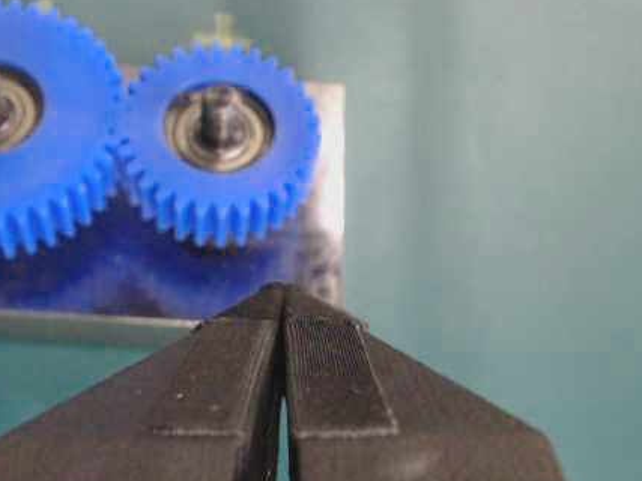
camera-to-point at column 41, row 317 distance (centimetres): 30.0
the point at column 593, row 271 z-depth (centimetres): 35.6
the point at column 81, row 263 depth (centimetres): 31.0
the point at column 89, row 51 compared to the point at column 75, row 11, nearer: point at column 89, row 51
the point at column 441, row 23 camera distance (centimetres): 40.4
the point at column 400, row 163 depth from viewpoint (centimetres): 36.8
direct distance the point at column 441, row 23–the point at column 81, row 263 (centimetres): 18.7
